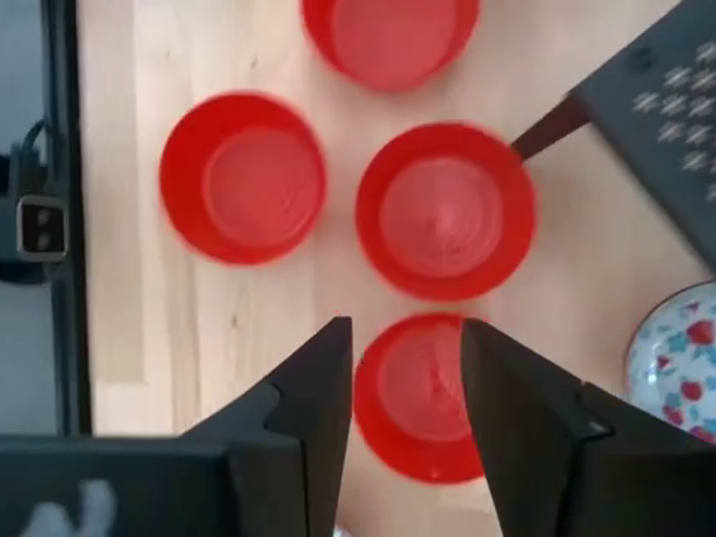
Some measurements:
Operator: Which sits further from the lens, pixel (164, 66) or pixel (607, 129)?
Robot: pixel (164, 66)
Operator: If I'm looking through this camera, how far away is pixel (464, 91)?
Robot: 36.4 centimetres
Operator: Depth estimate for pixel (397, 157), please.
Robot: 34.5 centimetres
